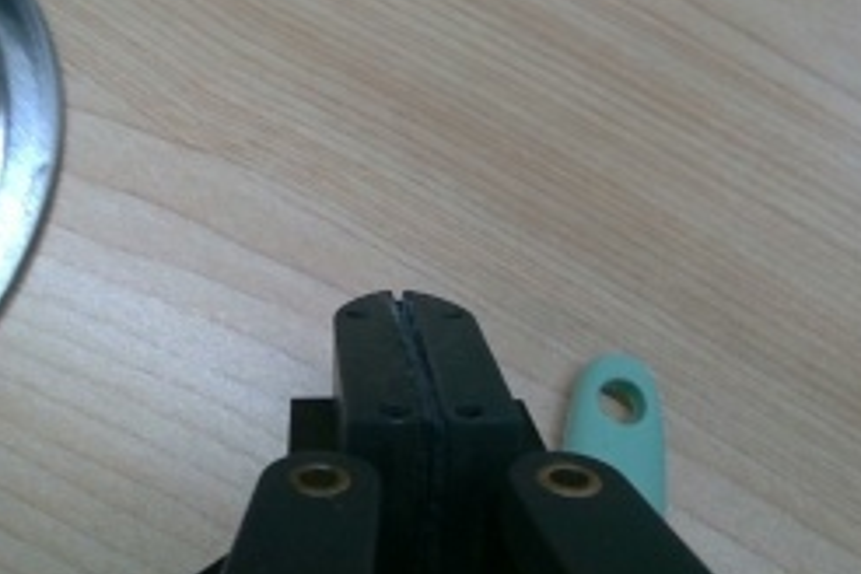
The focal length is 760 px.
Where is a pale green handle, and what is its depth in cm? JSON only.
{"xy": [614, 428], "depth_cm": 13.0}
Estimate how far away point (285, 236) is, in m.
0.142
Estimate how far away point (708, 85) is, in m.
0.155
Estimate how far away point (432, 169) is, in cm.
14.8
